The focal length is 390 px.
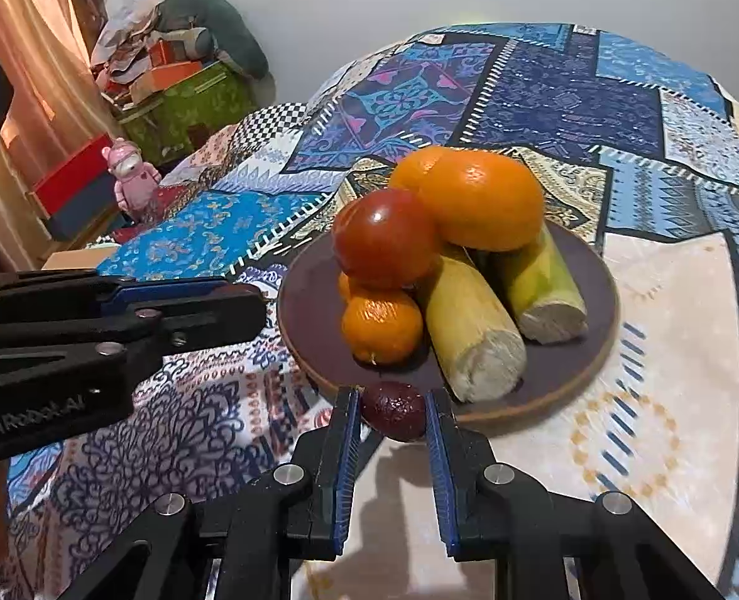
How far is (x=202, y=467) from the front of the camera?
16.1 cm

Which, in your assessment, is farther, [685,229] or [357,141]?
[357,141]

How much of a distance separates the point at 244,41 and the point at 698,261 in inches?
63.89

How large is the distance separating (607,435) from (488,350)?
6.9cm

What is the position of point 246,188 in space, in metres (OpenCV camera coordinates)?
(-0.151, -0.136, 0.446)

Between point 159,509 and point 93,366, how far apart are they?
0.113 feet

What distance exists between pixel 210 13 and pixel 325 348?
1.597 meters

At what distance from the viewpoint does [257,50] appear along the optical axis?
1.291 meters

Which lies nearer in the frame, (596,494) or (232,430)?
(596,494)

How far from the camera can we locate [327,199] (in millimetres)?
349

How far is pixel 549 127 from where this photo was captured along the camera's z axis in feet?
1.078

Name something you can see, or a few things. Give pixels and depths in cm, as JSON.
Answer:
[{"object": "brown round plate", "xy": [601, 293], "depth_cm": 18.4}, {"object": "patchwork cloth", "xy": [712, 362], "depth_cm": 13.3}, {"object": "pink toy", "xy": [132, 175], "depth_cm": 81.3}]

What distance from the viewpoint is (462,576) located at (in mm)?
114

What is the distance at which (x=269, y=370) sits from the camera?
0.201m

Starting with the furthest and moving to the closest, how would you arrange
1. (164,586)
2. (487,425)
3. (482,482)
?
(487,425)
(482,482)
(164,586)

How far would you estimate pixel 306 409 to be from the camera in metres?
0.181

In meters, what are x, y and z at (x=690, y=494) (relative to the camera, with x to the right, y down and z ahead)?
(0.131, 0.080, 0.104)

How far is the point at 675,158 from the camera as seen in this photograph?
0.872ft
